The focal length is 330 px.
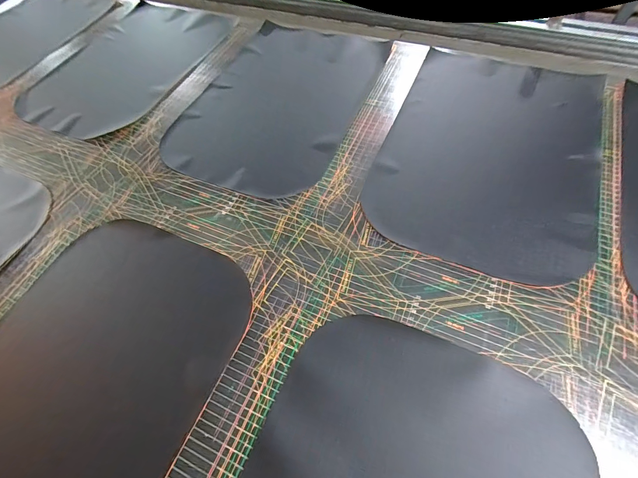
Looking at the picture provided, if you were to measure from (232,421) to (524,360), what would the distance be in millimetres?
339

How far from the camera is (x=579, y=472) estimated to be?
0.319 metres

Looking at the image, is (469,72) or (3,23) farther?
(3,23)

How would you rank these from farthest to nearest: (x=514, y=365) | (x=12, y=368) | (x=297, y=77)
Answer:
(x=297, y=77) → (x=12, y=368) → (x=514, y=365)

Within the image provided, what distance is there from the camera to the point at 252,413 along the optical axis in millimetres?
370

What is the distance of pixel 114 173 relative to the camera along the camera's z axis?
55.8 centimetres

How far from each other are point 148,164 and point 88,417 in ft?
1.270

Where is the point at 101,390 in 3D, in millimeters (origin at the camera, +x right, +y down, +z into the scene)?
(-274, 191, 412)

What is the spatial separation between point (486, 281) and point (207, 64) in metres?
0.685

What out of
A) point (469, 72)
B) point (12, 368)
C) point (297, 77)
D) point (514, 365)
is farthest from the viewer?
point (297, 77)

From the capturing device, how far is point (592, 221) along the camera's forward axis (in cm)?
45.7

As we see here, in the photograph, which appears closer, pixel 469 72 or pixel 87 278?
pixel 87 278

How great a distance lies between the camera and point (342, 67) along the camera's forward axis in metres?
0.707

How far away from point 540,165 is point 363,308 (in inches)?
14.50

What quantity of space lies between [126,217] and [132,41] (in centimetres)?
50.7

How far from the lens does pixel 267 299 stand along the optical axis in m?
0.435

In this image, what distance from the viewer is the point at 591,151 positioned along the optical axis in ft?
1.691

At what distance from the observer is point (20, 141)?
2.007 feet

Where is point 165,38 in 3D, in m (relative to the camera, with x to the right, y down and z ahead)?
(-0.363, -0.474, 0.773)

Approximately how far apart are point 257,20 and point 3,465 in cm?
89.3

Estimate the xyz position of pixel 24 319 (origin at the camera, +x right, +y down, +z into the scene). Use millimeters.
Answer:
(-406, 110, 450)

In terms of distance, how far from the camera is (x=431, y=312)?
1.352 feet
